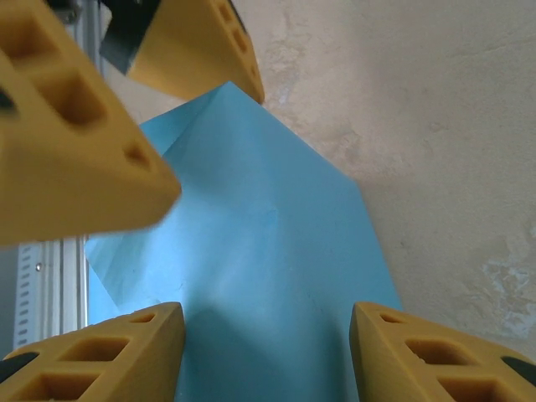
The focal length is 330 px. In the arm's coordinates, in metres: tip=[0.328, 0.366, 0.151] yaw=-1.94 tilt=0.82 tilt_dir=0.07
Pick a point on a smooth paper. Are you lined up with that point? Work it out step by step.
Smooth paper: at (268, 243)
Spot straight below the gripper: (268, 317)
Gap right in the picture ~ -0.002 m
Gap up in the picture ~ 0.022 m
Picture right, in the arm's axes = (cos(yaw), sin(yaw)) = (cos(-1.94), sin(-1.94)) = (-0.361, -0.933)
Picture up, in the arm's axes = (-sin(yaw), cos(yaw)) = (0.933, -0.361)
Move = gap right * picture right + gap up * picture up = -0.002 * (-0.361, -0.933) + 0.022 * (0.933, -0.361) = (0.021, -0.006) m
Target = tip + move = (0.328, 0.366) + (0.021, -0.006) = (0.349, 0.360) m
Length of the move = sqrt(0.021**2 + (-0.006)**2) = 0.022 m
Lined up (within 0.02 m)? 0.022 >= 0.02, so no
